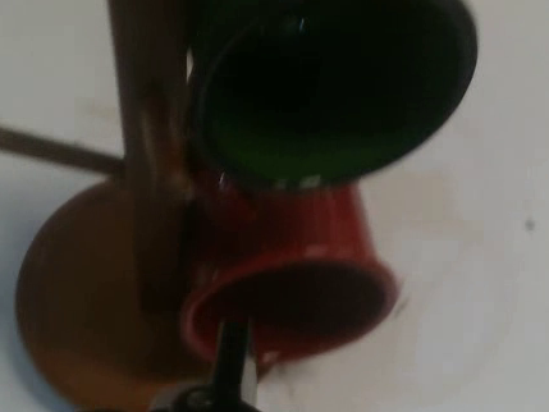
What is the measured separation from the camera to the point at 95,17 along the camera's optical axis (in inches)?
20.17

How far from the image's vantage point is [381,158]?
25.2 cm

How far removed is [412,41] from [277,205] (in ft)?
0.309

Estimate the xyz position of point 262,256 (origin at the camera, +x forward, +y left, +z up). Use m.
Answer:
(0.298, 0.004, -0.020)

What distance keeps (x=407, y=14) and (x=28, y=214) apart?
0.277 meters

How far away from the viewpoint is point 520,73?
1.729 ft

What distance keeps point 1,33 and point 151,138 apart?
0.294 m

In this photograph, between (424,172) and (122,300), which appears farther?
(424,172)

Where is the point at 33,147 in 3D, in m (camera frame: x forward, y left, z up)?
(0.273, 0.084, 0.020)

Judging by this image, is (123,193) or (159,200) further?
(123,193)

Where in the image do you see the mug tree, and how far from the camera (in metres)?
[146,86], 0.236 metres

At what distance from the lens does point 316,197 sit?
1.027ft

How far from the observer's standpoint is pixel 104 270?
0.405 m

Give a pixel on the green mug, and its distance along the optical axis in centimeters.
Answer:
(330, 86), 26.6 centimeters

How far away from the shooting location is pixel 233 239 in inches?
12.01

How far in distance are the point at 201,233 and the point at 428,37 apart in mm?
130

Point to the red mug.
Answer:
(305, 264)

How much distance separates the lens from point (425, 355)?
1.369 feet

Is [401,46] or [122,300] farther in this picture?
[122,300]

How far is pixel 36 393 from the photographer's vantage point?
386 millimetres
